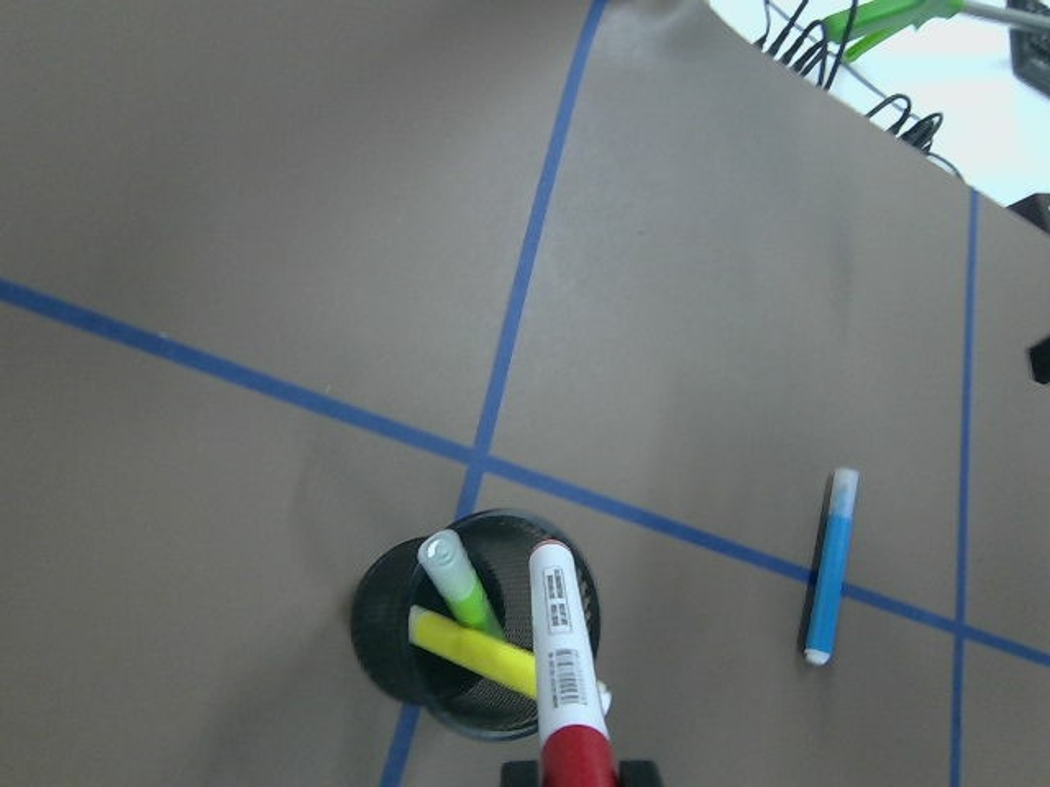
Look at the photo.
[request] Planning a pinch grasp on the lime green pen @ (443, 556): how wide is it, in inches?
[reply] 0.7in
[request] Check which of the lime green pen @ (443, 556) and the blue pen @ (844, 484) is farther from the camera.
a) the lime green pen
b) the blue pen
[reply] b
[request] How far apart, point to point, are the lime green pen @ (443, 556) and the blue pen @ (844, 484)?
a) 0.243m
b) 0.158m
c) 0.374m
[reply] c
